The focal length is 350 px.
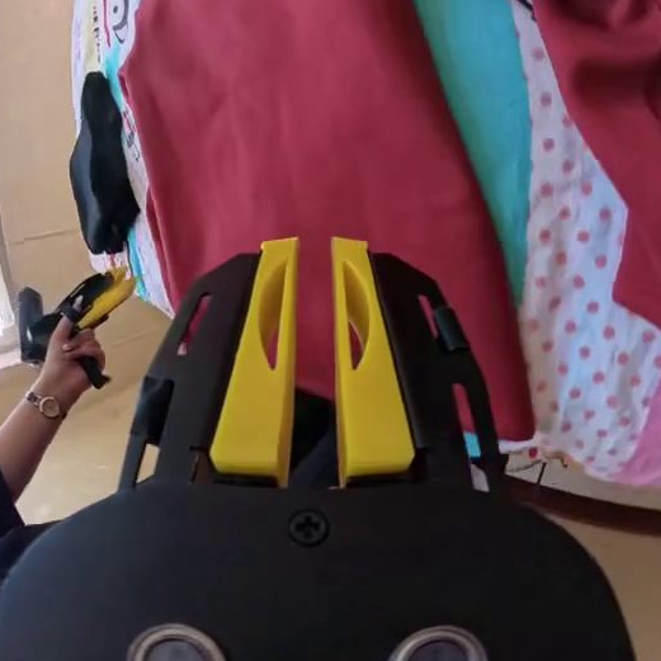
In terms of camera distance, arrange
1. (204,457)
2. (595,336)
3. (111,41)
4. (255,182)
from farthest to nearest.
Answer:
(111,41)
(255,182)
(595,336)
(204,457)

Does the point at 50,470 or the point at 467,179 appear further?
the point at 50,470

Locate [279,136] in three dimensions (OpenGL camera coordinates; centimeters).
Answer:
(-4.2, 16.1, -26.4)

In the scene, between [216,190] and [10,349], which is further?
[10,349]

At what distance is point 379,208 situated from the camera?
236 mm

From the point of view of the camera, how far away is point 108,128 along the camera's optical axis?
1.614 feet

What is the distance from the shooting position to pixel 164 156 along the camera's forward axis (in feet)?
1.200

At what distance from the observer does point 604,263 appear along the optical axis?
174 millimetres

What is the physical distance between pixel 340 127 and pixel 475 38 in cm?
11.4

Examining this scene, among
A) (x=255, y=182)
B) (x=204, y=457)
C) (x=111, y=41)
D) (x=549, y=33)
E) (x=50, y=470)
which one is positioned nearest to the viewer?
(x=204, y=457)

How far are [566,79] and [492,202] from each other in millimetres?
91

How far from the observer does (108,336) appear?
135.3cm

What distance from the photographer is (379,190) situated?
0.757 feet

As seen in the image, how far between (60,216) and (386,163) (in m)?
1.323

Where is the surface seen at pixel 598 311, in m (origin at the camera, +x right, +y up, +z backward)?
(0.164, 0.004, -0.185)

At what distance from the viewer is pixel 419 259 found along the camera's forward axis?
0.760 ft

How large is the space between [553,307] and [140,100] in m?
0.492

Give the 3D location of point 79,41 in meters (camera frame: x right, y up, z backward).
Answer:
(-0.606, 0.658, -0.514)

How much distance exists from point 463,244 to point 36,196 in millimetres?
1380

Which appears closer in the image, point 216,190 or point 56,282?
point 216,190

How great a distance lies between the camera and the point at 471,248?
0.211 metres

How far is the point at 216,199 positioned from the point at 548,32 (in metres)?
0.326

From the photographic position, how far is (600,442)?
0.677 feet
